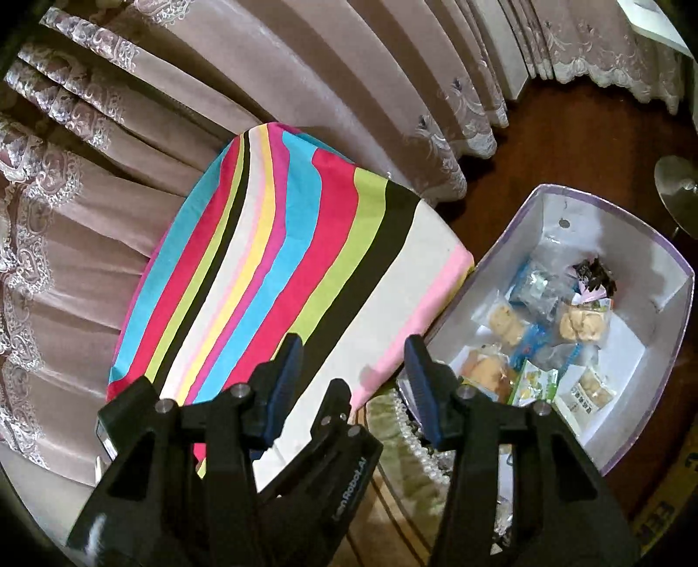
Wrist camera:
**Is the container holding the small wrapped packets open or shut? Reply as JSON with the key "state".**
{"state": "open"}

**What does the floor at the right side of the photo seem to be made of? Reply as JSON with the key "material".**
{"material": "wood"}

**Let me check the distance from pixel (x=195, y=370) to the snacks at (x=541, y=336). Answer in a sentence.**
A straight line from pixel (x=195, y=370) to the snacks at (x=541, y=336) would be 24.9 inches long.

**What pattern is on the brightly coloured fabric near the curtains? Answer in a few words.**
Multicoloured stripes

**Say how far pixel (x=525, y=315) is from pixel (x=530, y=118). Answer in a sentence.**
As the crow flies, pixel (x=525, y=315) to pixel (x=530, y=118) is 49.7 inches.

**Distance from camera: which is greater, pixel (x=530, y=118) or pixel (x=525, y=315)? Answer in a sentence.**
Between pixel (x=530, y=118) and pixel (x=525, y=315), the one lying at greater depth is pixel (x=530, y=118).

